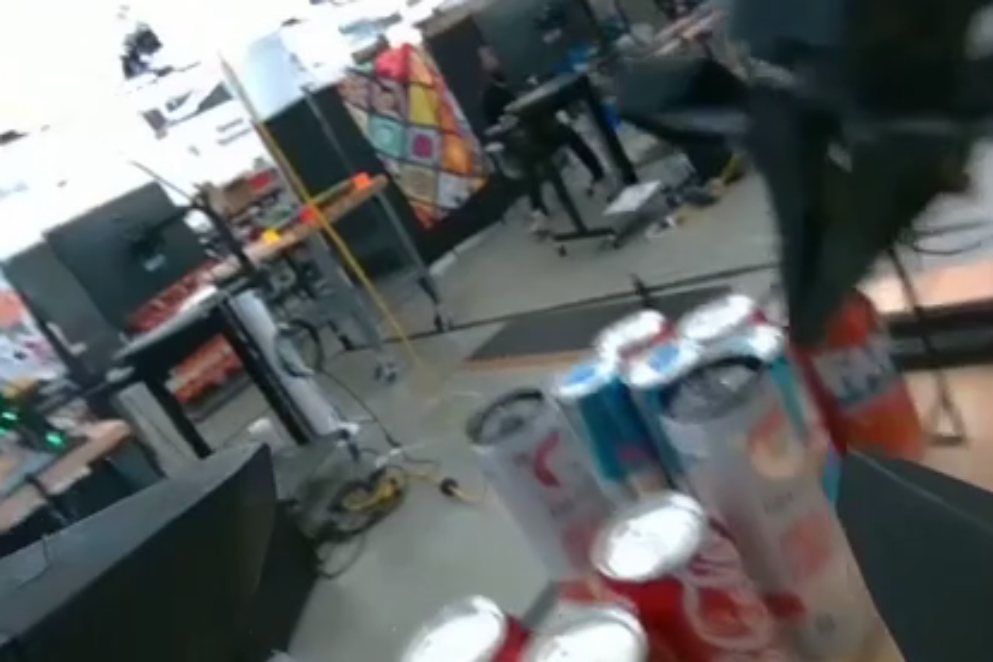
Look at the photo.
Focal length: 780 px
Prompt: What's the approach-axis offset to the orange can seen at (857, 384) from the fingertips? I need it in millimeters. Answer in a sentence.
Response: In the pointing direction, the distance still to close between the jaws and the orange can seen at (857, 384) is 326 mm.

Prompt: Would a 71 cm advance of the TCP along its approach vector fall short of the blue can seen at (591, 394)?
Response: no

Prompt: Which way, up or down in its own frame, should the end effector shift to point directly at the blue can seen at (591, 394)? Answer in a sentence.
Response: In the gripper's frame, pointing straight at the blue can seen at (591, 394) requires the gripper to move down.

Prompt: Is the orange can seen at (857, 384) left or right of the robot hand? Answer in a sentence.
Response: The orange can seen at (857, 384) lies to the gripper's right.

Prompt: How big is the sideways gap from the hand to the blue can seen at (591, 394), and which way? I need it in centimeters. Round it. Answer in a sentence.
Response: In the left-right direction, the blue can seen at (591, 394) is displaced from the claw by 5 cm to the right.

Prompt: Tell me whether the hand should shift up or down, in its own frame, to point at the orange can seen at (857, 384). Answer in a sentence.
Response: To aim directly at the orange can seen at (857, 384), the end effector must shift, in its own frame, down.

